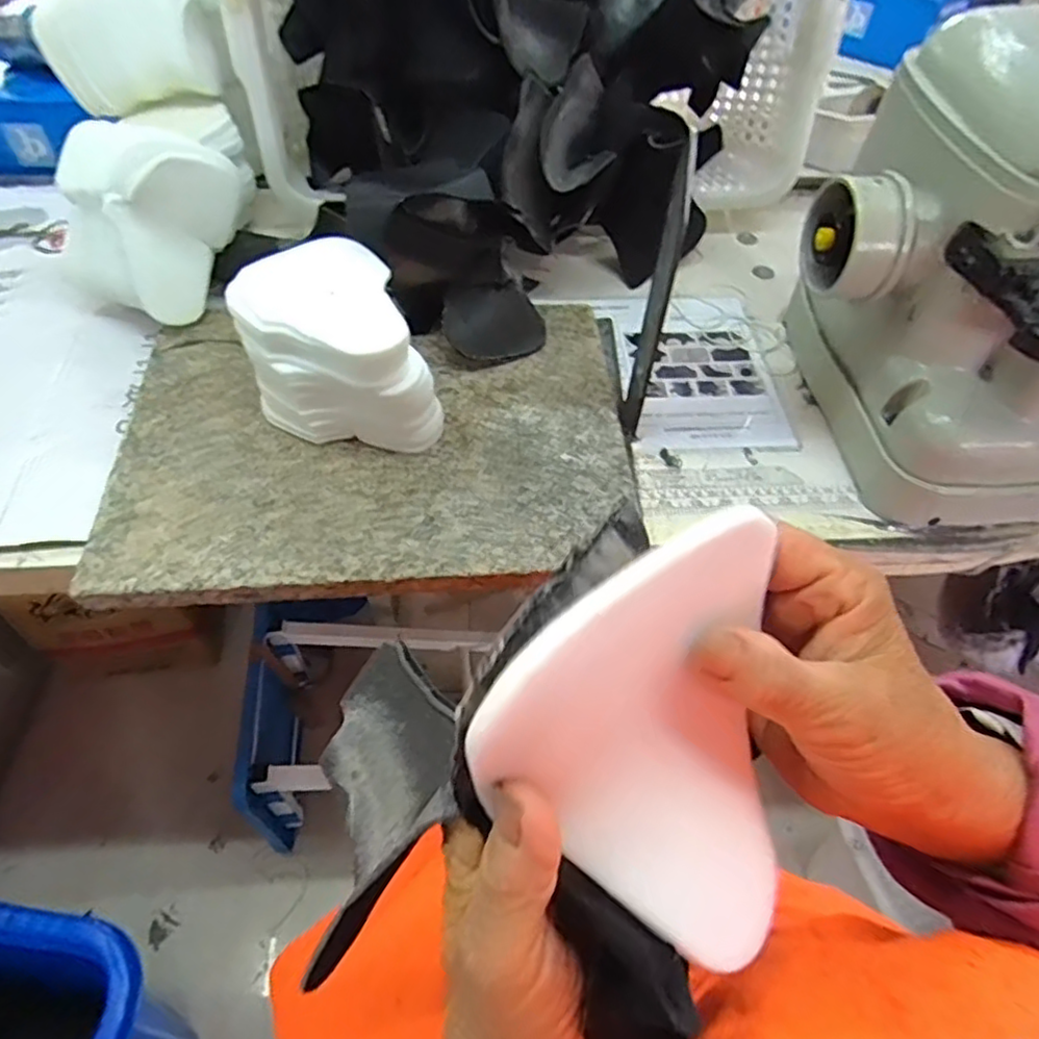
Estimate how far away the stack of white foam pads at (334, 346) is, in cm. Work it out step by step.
Edge pixels: (320, 238), (394, 452)
True size ≈ 17.2 cm
Apparent size = √((394 - 320)² + (452 - 238)²) = 226 px
Focal length ≈ 670 px
Distance = focal length · true size / apparent size = 670 · 17.2 / 226 = 51.0 cm
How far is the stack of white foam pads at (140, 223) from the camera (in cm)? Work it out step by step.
Edge pixels: (58, 165), (233, 238)
True size ≈ 17.0 cm
Apparent size = √((233 - 58)² + (238 - 165)²) = 190 px
Distance = focal length · true size / apparent size = 670 · 17.0 / 190 = 59.9 cm
